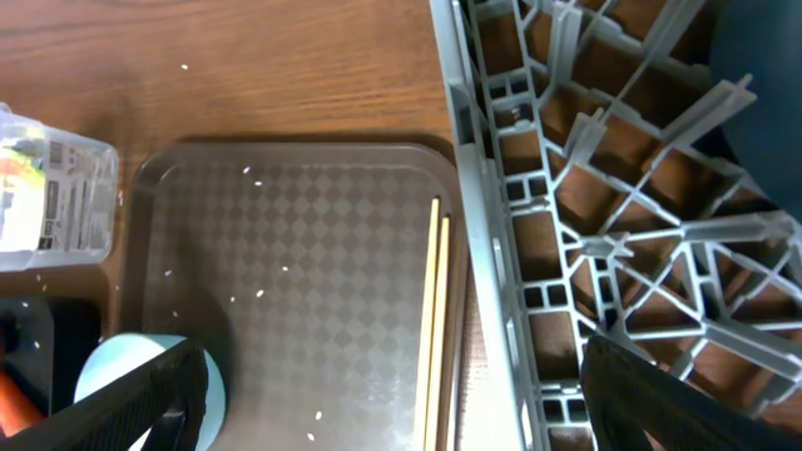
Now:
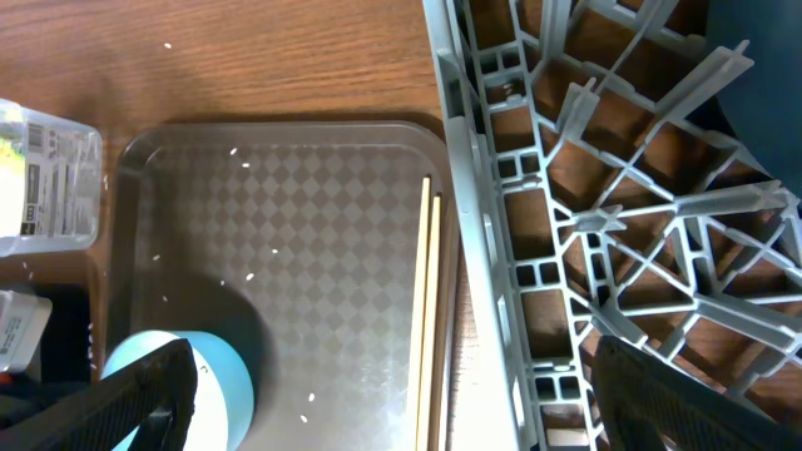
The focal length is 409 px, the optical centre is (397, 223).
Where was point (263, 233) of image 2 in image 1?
[274, 251]
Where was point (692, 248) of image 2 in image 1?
[699, 273]
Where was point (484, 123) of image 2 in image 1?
[493, 147]
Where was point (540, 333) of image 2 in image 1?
[548, 355]
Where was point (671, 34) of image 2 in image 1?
[675, 63]
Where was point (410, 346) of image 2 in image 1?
[418, 365]
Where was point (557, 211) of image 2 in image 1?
[564, 233]
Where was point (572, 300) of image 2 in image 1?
[579, 322]
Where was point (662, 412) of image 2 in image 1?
on the gripper
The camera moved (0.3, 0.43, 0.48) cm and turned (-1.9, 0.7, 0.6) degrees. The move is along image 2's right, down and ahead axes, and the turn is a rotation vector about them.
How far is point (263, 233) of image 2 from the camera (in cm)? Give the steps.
In image 1: (274, 251)
Lens distortion: small
Corrected for the turn = (274, 251) rotated by (1.9, -0.7, -0.6) degrees = (269, 239)
Parallax in x = 269 − 263 = 6 px, too small to triangulate
Depth by eye ≈ 31.6 cm
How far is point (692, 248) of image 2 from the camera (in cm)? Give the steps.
In image 1: (699, 273)
Lens distortion: small
Corrected for the turn = (699, 273) rotated by (1.9, -0.7, -0.6) degrees = (691, 256)
Parallax in y = 256 − 248 = 8 px, too small to triangulate
Depth by eye ≈ 22.1 cm
